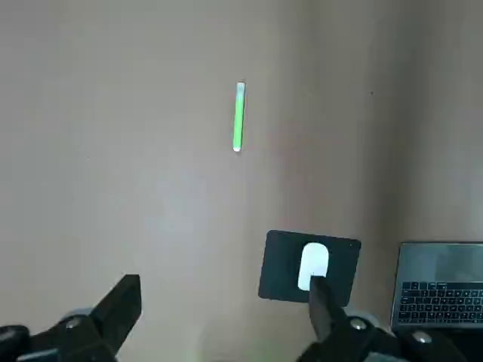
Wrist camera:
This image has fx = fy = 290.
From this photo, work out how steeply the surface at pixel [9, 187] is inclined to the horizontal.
0°
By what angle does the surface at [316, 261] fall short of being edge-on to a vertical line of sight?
90°
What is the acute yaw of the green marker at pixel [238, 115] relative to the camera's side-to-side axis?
86°
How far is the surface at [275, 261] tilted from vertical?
90°
